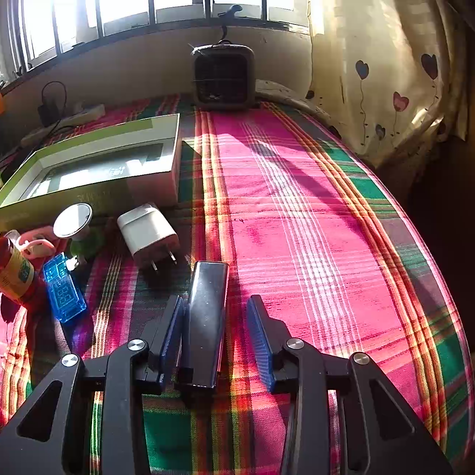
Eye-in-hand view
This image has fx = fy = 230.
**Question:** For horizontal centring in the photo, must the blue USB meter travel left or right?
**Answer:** right

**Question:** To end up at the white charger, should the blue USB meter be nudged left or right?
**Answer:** right

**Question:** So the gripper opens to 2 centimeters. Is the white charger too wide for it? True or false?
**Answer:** True.

